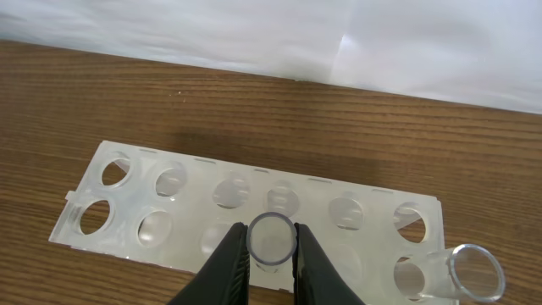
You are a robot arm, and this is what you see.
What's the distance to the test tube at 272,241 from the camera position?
roughly 0.09 m
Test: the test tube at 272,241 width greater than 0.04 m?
no
